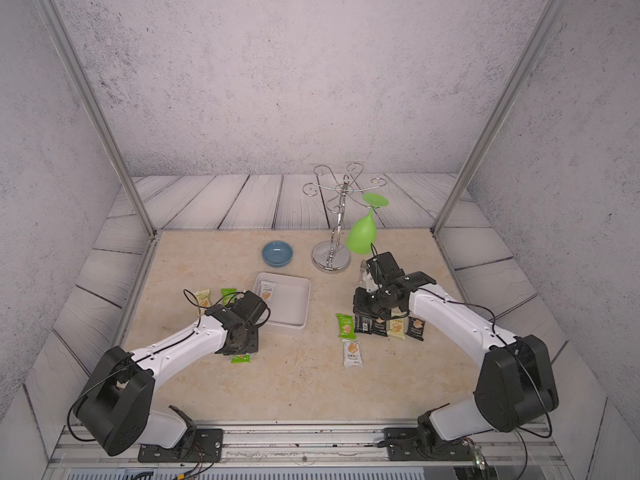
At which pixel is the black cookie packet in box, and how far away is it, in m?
(415, 327), 0.942 m
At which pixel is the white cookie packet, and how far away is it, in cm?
(353, 356), 88.2 cm
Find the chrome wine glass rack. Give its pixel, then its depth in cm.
(332, 256), 112.6 cm
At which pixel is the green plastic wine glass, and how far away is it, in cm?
(361, 234), 89.8 cm
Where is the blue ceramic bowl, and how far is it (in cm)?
(276, 254), 114.2 cm
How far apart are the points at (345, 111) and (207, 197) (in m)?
0.569
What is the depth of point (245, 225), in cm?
126.6
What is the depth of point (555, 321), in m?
0.744
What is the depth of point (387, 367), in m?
0.882
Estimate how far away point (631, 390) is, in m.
0.583
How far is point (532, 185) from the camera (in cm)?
80.5
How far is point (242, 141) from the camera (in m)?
0.988
